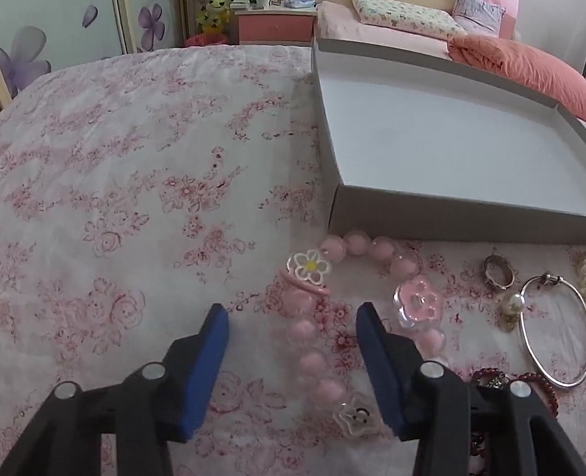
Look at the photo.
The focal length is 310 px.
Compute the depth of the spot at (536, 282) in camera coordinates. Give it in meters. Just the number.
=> 0.143
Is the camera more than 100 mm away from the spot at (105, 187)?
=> yes
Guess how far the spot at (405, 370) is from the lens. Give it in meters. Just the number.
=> 0.075
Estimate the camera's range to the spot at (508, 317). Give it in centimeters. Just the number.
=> 12.7
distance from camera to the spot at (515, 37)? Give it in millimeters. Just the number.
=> 1546
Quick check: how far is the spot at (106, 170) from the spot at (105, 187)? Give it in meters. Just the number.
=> 0.017
